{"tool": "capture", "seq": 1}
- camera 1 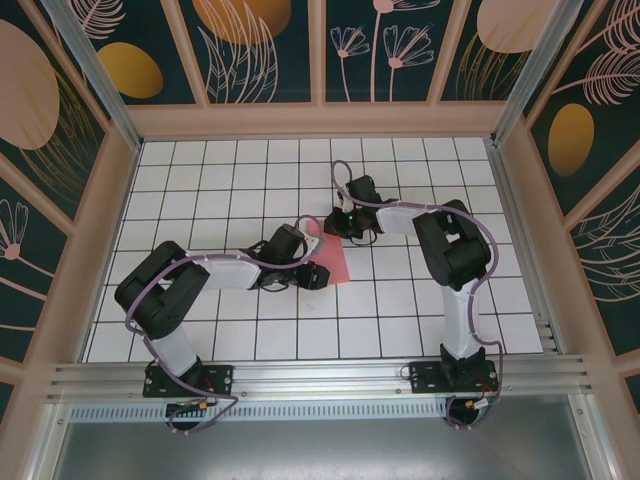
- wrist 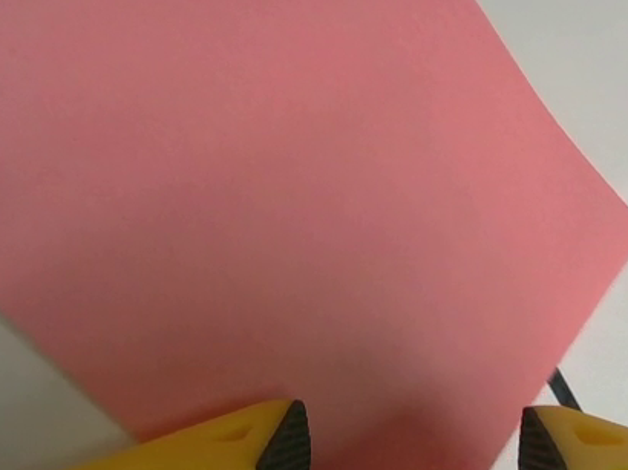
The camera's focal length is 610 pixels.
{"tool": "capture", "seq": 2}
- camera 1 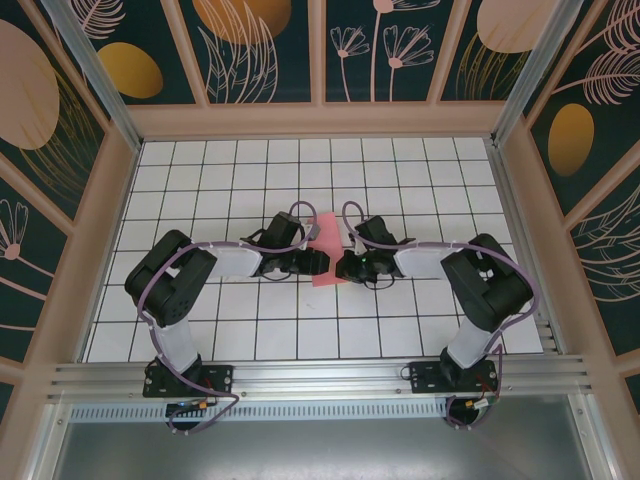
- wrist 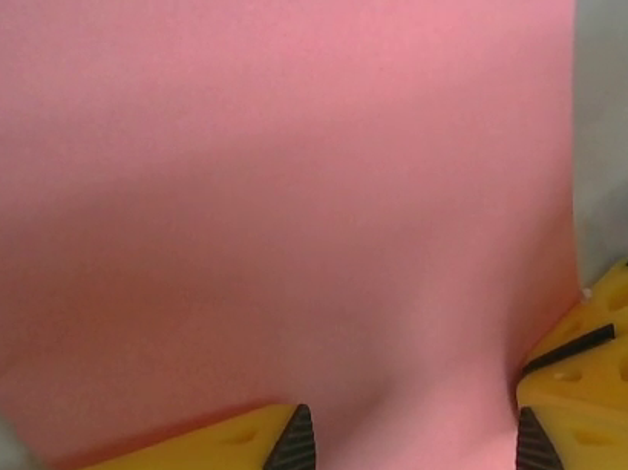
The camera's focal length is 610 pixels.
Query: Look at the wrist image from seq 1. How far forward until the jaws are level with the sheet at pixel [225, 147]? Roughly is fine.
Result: 20 mm
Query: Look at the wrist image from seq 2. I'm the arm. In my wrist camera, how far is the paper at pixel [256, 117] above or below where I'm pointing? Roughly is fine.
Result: Up 45 mm
